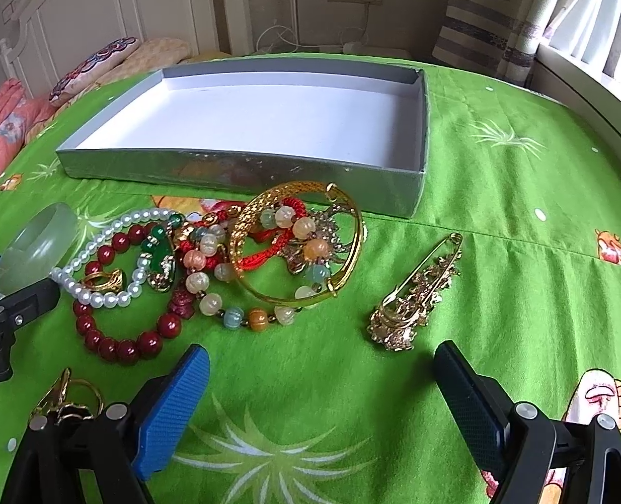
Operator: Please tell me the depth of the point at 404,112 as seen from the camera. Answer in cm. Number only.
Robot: 23.0
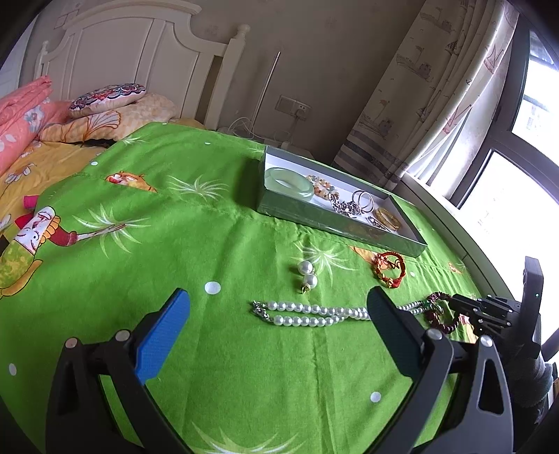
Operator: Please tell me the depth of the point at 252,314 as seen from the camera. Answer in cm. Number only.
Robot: 14.9
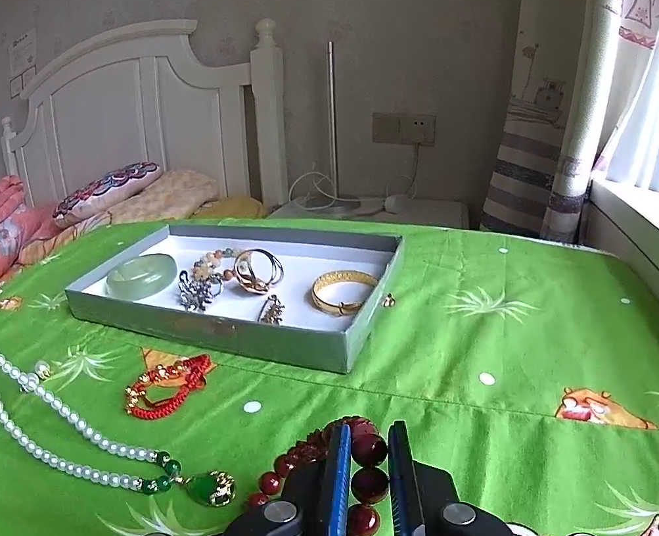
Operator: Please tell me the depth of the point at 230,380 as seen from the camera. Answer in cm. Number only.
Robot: 25.2
